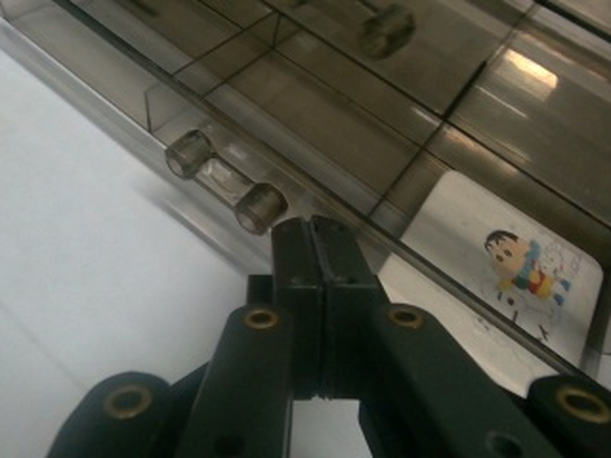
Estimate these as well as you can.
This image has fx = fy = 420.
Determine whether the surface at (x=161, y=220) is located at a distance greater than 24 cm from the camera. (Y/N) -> N.
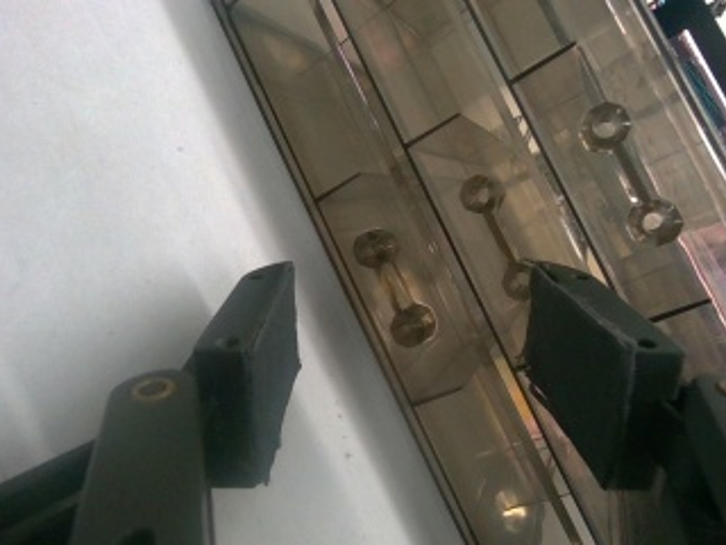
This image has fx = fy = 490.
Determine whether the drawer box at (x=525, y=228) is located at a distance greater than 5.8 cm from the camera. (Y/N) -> Y.
